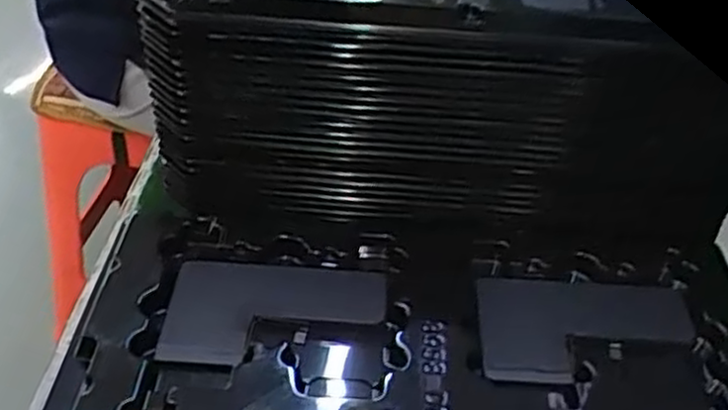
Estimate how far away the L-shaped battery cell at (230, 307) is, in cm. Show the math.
Edge pixels: (168, 306), (383, 319)
Physical span ≈ 9.5 cm
Span in the image = sqrt((383 - 168)^2 + (319 - 306)^2) = 215 px
Focal length ≈ 760 px
Depth = focal length * physical span / span in the image = 760 * 9.5 / 215 = 33.6 cm
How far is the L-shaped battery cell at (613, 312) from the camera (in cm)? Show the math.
Edge pixels: (479, 327), (694, 338)
Physical span ≈ 9.5 cm
Span in the image = sqrt((694 - 479)^2 + (338 - 327)^2) = 215 px
Depth = focal length * physical span / span in the image = 760 * 9.5 / 215 = 33.6 cm
